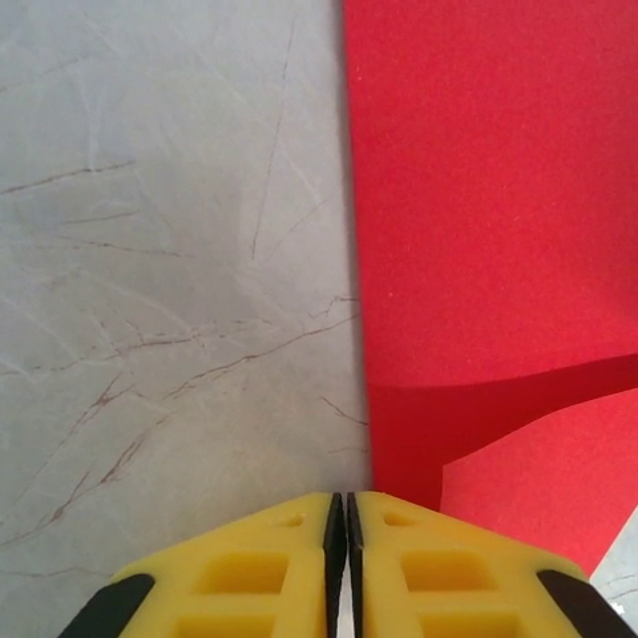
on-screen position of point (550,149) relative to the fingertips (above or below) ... above
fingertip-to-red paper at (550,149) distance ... 8 centimetres
